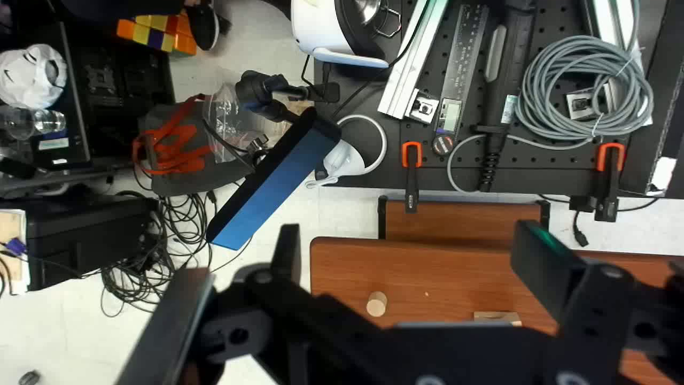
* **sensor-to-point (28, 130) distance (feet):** 3.7
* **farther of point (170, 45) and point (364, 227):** point (364, 227)
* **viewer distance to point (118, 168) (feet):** 4.4
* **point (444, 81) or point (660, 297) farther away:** point (444, 81)
